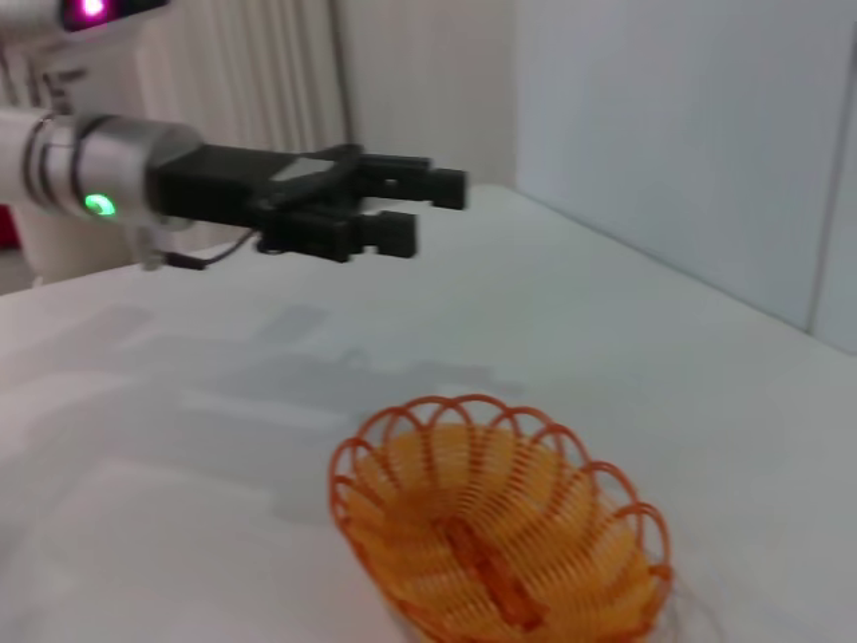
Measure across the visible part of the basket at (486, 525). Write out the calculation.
Real size ≈ 14.2 cm
Edges: (335, 519), (662, 519)
Size in pixels = 662 − 335 = 327 px
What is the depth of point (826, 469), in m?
0.427
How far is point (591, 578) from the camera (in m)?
0.359
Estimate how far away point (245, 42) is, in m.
1.528
